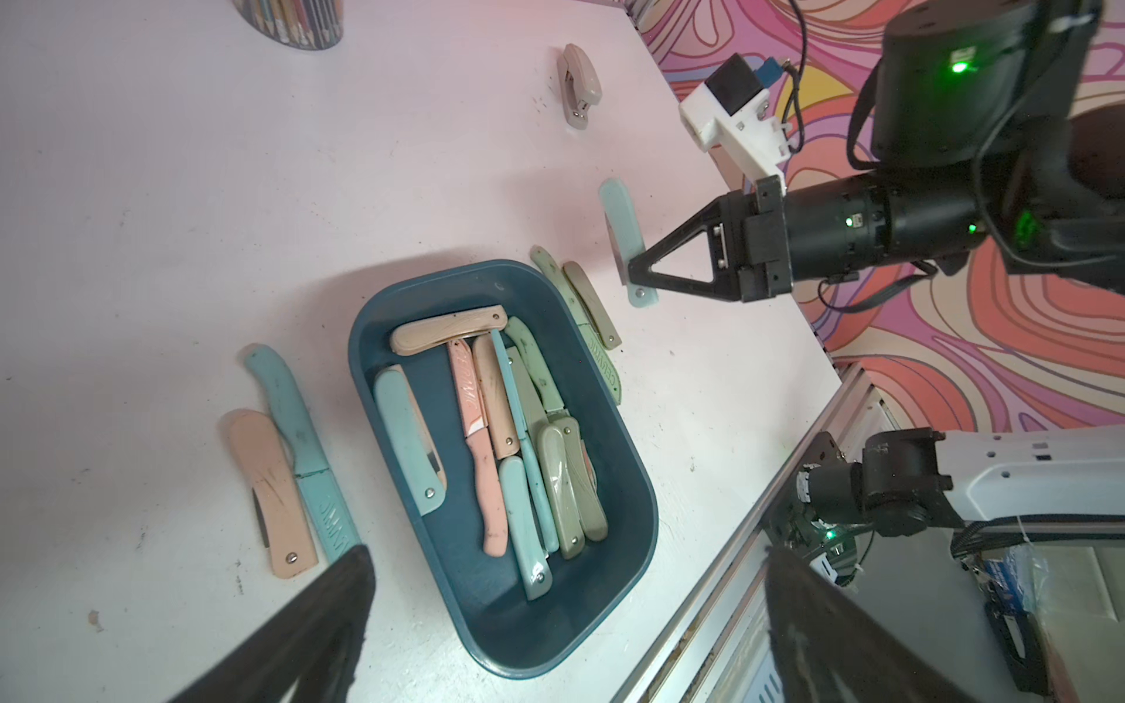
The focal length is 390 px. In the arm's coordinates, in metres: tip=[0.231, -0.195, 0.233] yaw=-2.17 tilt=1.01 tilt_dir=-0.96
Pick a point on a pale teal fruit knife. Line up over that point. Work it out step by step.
Pale teal fruit knife: pixel (619, 224)
Spot straight below the gripper: (428, 555)
Error right in the image ~ 0.097 m
Error up in the image ~ 0.209 m
Image right, in the arm's axes = (cos(yaw), sin(yaw)) = (cos(-2.17), sin(-2.17)) = (-0.564, -0.826)
Image up, in the arm's axes = (-sin(yaw), cos(yaw)) = (0.826, -0.564)
Move = error right * image right + error up * image up = 0.097 * (-0.564, -0.826) + 0.209 * (0.826, -0.564) = (0.118, -0.198) m
Target = tip + move = (0.231, -0.195) + (0.118, -0.198) = (0.349, -0.393) m
Distance to move = sqrt(0.118**2 + (-0.198)**2) = 0.230 m
Lined up already (within 0.02 m)? 0.230 >= 0.02, so no
